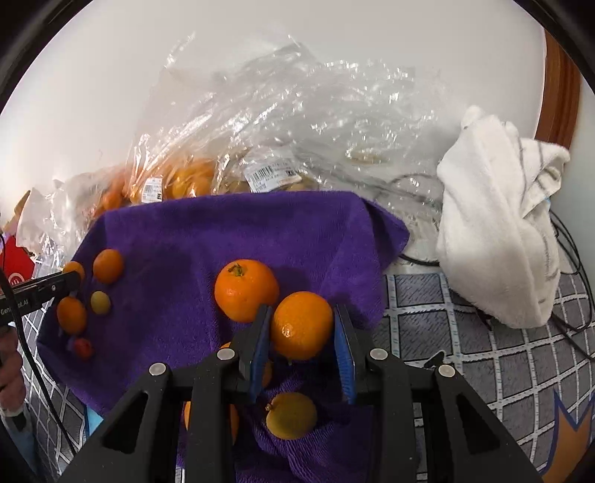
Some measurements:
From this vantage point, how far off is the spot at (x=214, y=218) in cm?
20.2
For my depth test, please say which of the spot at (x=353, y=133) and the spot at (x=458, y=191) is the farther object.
spot at (x=353, y=133)
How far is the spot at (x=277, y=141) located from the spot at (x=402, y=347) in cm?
23.2
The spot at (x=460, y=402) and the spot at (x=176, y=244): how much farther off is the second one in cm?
16.2
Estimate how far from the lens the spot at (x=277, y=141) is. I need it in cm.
23.3
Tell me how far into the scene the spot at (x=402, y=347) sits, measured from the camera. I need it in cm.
13.0
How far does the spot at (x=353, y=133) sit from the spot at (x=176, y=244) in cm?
22.8
